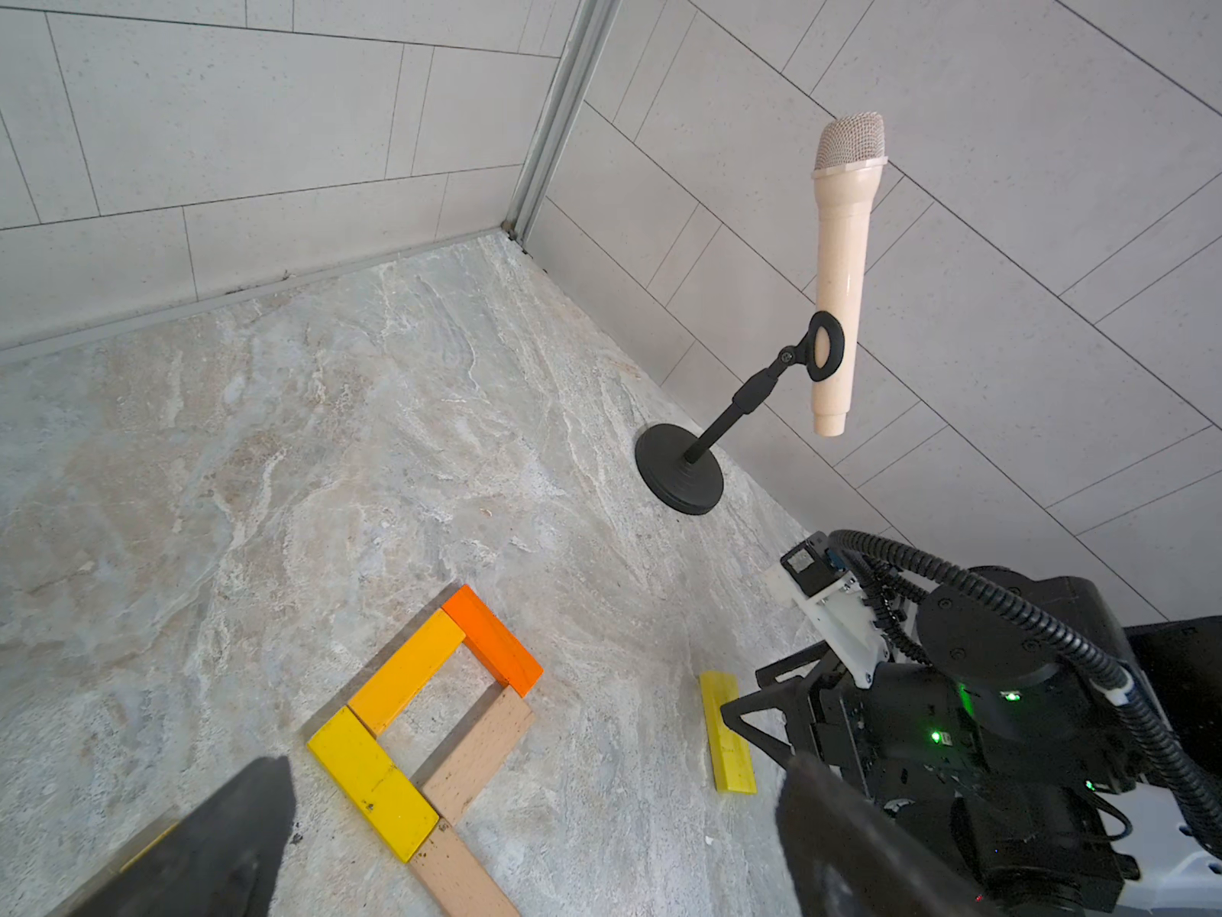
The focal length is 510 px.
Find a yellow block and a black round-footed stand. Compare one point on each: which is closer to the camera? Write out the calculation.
Yellow block: pixel (380, 791), depth ≈ 31.5 cm
Black round-footed stand: pixel (680, 472), depth ≈ 58.0 cm
Comparison: 31.5 < 58.0
Closer: yellow block
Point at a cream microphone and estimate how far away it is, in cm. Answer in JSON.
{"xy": [854, 150], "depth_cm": 36.8}
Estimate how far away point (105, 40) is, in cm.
32.2
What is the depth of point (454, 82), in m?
0.530
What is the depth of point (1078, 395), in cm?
48.2
